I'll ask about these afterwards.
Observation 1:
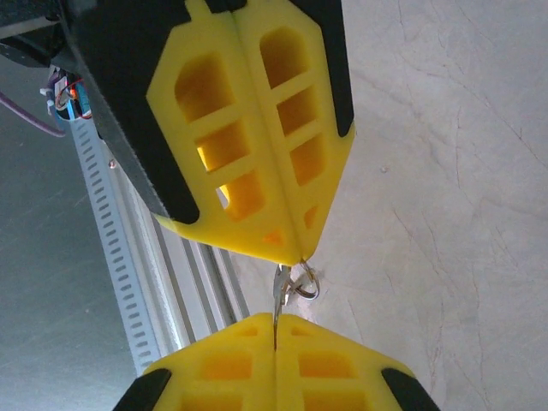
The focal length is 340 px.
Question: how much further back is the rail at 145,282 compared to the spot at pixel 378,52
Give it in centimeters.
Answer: 9.2 cm

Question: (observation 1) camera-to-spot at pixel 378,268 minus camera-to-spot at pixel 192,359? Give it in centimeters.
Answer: 20.4 cm

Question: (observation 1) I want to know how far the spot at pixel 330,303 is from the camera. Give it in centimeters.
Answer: 28.7 cm

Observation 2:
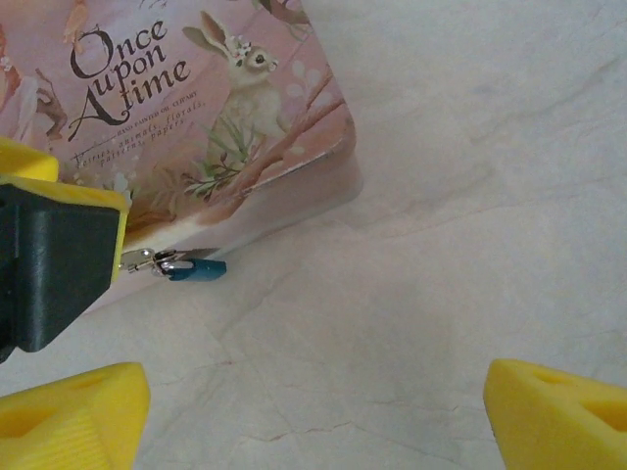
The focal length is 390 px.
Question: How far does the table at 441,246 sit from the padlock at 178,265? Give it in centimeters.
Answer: 15.2 cm

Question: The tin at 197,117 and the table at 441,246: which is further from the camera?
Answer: the table

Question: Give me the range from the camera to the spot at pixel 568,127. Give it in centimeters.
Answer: 22.5 cm

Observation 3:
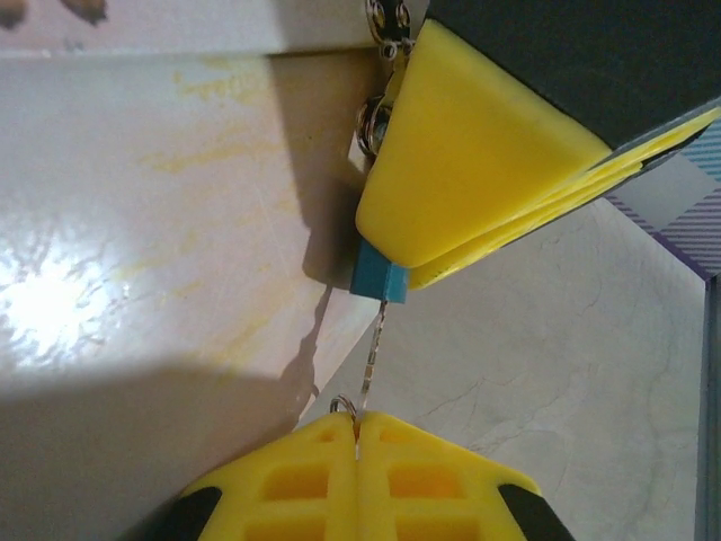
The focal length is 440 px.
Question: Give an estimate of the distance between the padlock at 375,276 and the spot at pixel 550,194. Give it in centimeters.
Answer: 3.4 cm

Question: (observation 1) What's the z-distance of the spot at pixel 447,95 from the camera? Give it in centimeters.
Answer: 25.5 cm

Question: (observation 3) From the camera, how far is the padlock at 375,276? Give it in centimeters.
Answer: 8.6 cm

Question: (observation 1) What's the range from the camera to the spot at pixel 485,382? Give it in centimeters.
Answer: 24.0 cm

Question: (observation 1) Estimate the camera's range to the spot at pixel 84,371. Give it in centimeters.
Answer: 40.4 cm

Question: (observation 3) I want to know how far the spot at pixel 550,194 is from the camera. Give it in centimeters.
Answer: 7.0 cm

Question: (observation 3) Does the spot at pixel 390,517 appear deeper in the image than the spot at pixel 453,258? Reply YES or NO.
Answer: NO

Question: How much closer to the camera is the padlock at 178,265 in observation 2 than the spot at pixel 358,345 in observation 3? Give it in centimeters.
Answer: 4.7 cm

